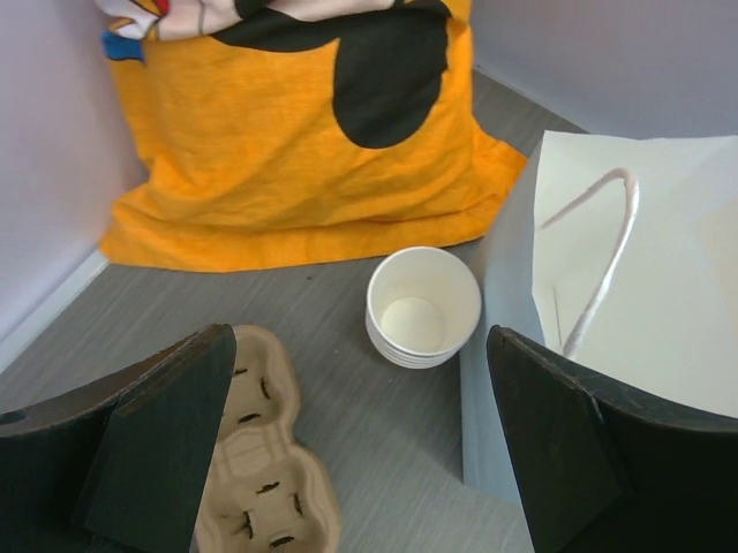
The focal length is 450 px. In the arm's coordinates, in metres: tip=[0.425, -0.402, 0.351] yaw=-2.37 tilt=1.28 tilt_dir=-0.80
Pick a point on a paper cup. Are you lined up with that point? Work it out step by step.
Paper cup: at (423, 298)
Going straight down, the gripper lands at: (359, 426)
Error right in the image ≈ 0.052 m
Error up in the image ≈ 0.086 m
Image right, in the arm's axes = (cos(yaw), sin(yaw)) = (cos(-2.37), sin(-2.37)) = (-0.717, -0.697)
Image up, in the arm's axes = (-sin(yaw), cos(yaw)) = (0.697, -0.717)
Move = error right * image right + error up * image up = 0.052 * (-0.717, -0.697) + 0.086 * (0.697, -0.717) = (0.023, -0.098) m
New position = tip + move = (0.425, -0.402) + (0.023, -0.098) = (0.448, -0.500) m
Length of the move = sqrt(0.023^2 + (-0.098)^2) = 0.101 m
Lined up (within 0.02 m)? 0.101 >= 0.02, so no
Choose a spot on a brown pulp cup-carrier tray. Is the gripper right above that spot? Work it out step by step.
Brown pulp cup-carrier tray: at (268, 494)
Going straight down, the gripper lands at: (359, 426)
Error right in the image ≈ -0.080 m
Error up in the image ≈ -0.061 m
Image right, in the arm's axes = (cos(yaw), sin(yaw)) = (cos(-2.37), sin(-2.37)) = (-0.717, -0.697)
Image up, in the arm's axes = (-sin(yaw), cos(yaw)) = (0.697, -0.717)
Move = error right * image right + error up * image up = -0.080 * (-0.717, -0.697) + (-0.061) * (0.697, -0.717) = (0.015, 0.099) m
New position = tip + move = (0.425, -0.402) + (0.015, 0.099) = (0.440, -0.303) m
Length of the move = sqrt(0.015^2 + 0.099^2) = 0.100 m
Lined up (within 0.02 m)? 0.100 >= 0.02, so no
